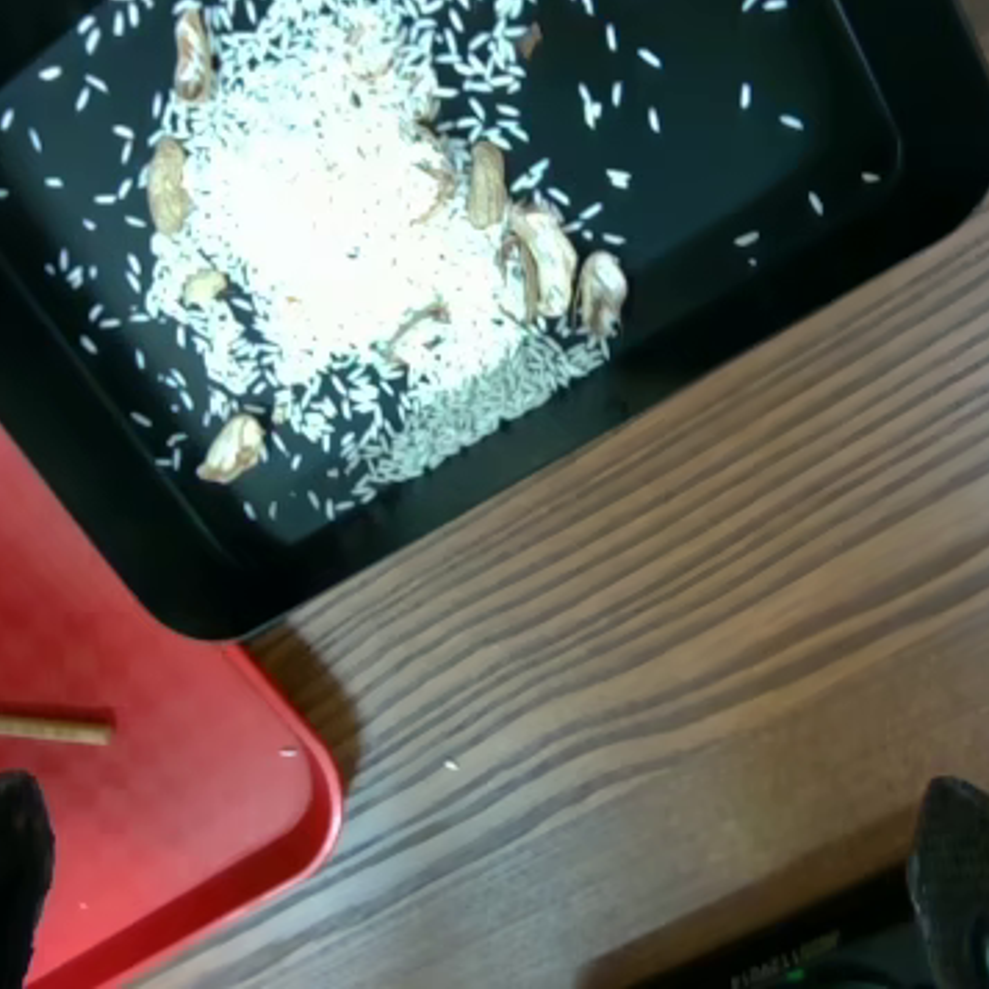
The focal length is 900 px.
| Wrist image vertical direction from the gripper's centerline for the black tray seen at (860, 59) | Up |
| forward reach from fingertips to the black tray | 20 cm |
| lateral gap from the fingertips to the black tray | Right 10 cm |
